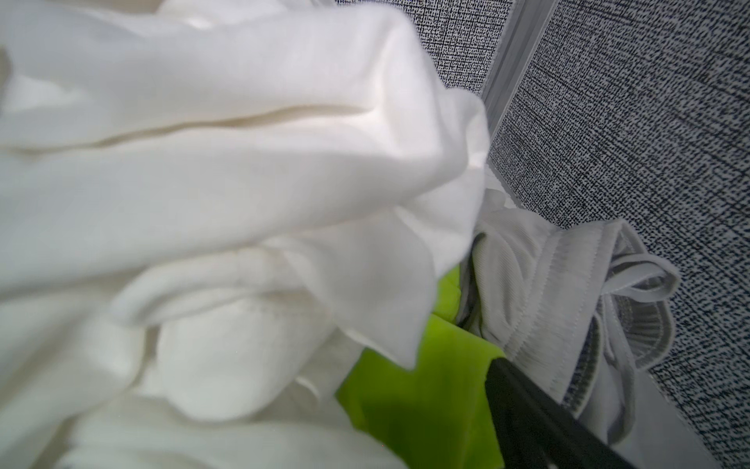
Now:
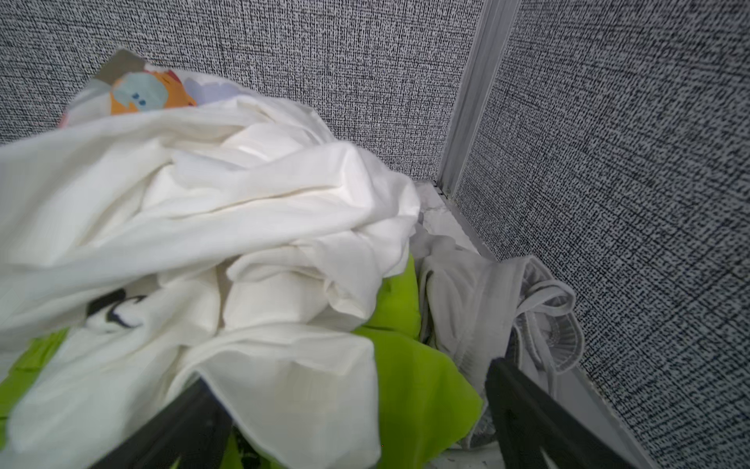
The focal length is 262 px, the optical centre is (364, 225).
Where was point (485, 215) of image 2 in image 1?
[527, 171]
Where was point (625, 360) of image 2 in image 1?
[709, 357]
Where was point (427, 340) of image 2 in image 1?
[464, 323]
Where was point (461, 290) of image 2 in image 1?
[521, 261]
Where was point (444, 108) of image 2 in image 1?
[490, 33]
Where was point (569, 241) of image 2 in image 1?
[649, 204]
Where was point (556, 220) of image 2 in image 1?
[633, 177]
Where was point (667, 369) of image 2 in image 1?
out of view
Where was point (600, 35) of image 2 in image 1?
out of view
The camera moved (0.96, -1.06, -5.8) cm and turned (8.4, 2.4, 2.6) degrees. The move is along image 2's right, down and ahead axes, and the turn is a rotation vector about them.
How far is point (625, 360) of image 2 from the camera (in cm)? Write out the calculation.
Match in image 1: (709, 357)
Lens distortion: small, but non-square pixels can throw off triangulation
Depth ≈ 26.2 cm
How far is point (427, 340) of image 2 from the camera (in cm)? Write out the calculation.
Match in image 1: (464, 323)
Lens distortion: small
Without the rotation = (464, 323) rotated by (-8.4, -2.4, -2.6) degrees = (463, 363)
Shift in x = 463 - 427 = 36 px
Pixels from centre = 463 - 364 = 99 px
Depth = (focal length · move right - pixels from centre · move ahead) / shift = (262 · 0.96 - 99 · (-5.8)) / 36 = (251.52 - (-574.2)) / 36 = 825.72 / 36 = 22.9 cm
